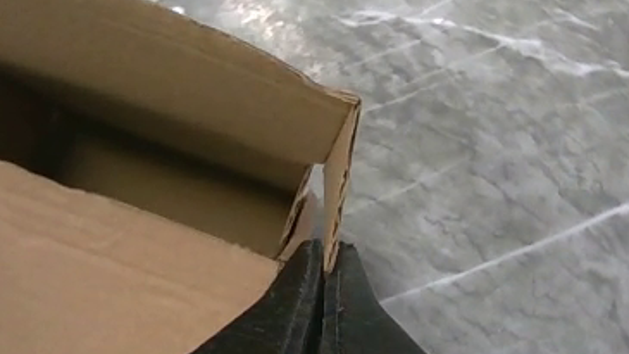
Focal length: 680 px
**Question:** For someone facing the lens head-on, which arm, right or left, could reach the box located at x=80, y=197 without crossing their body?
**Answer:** Right.

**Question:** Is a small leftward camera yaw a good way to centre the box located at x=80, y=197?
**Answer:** Yes.

